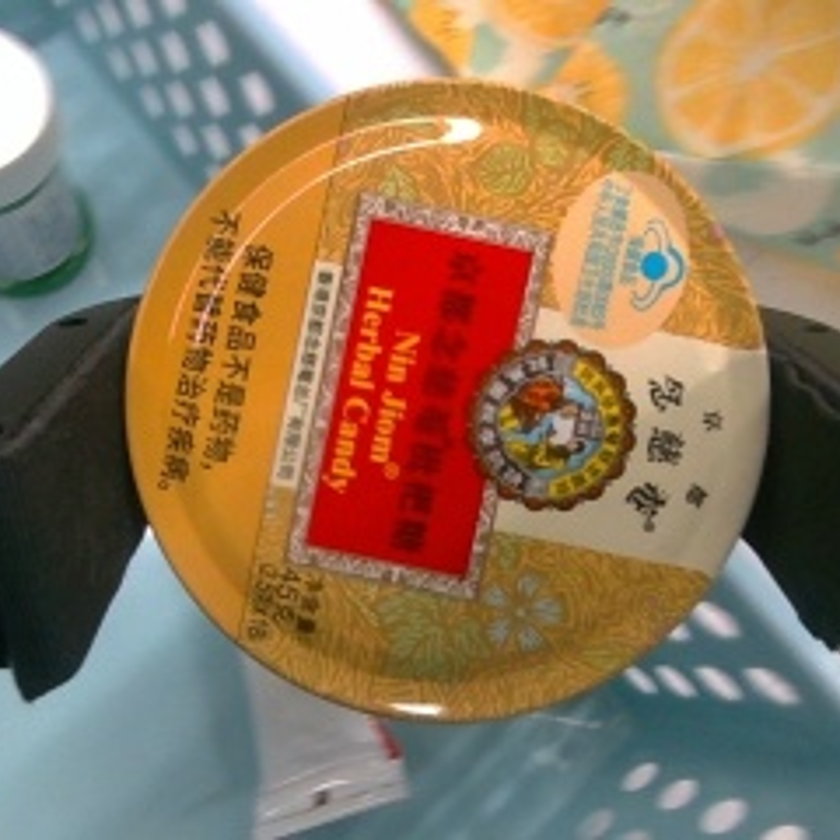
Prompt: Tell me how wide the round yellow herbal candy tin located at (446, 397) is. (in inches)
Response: The estimated width of the round yellow herbal candy tin located at (446, 397) is 2.5 inches.

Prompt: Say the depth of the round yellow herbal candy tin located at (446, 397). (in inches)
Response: The round yellow herbal candy tin located at (446, 397) sits 2.9 inches from the camera.

